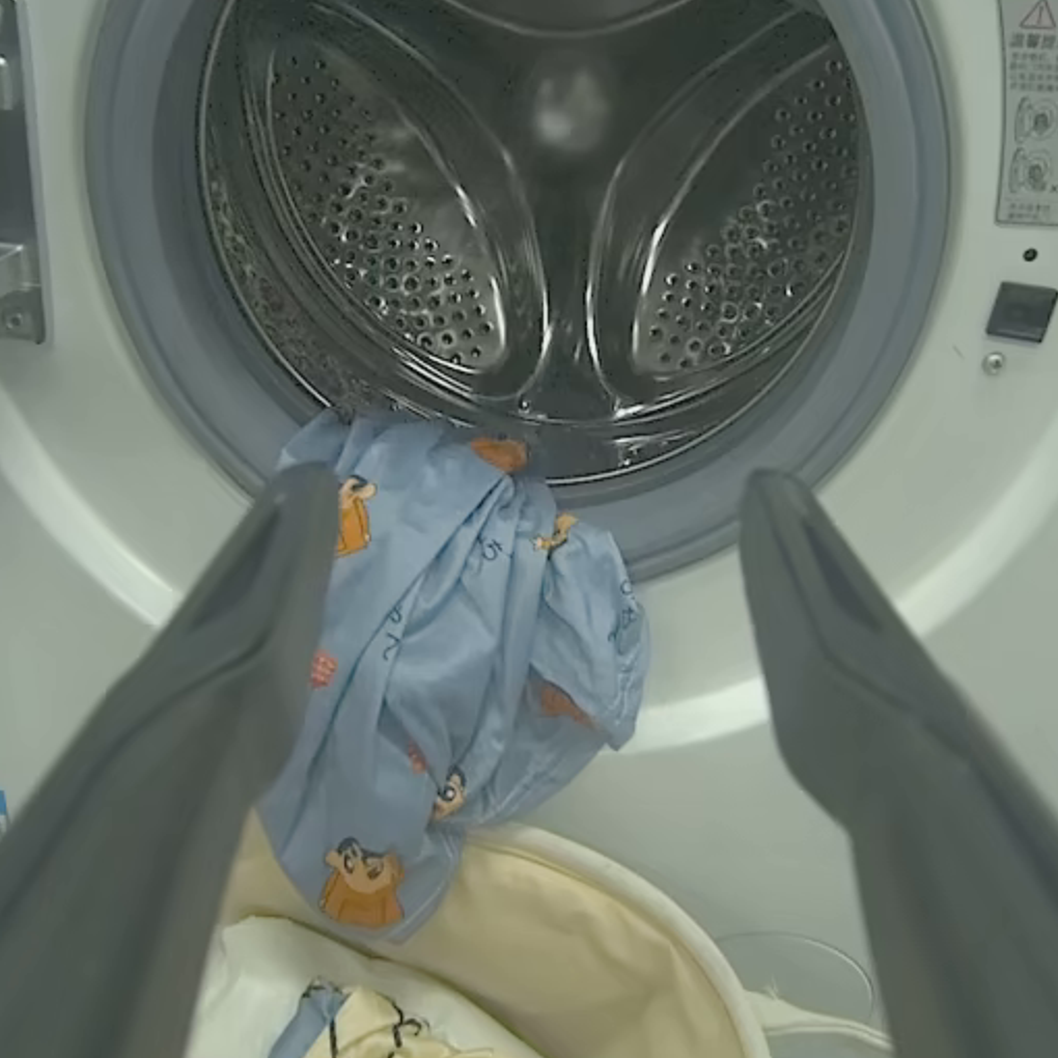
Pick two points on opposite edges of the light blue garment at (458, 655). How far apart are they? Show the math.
Actual size ≈ 19.1 cm
Edges: (443, 890), (472, 449)
Size in the image = sqrt((472 - 443)^2 + (890 - 449)^2) = 442 px
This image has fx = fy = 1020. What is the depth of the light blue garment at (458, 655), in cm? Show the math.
Distance from the camera = focal length * actual size / size in the image = 1020 * 19.1 / 442 = 44.1 cm
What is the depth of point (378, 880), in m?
0.414
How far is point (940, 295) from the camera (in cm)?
38.7
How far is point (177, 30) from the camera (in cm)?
37.1
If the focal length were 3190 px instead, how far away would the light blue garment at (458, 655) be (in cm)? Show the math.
Distance from the camera = focal length * actual size / size in the image = 3190 * 19.1 / 442 = 137.8 cm
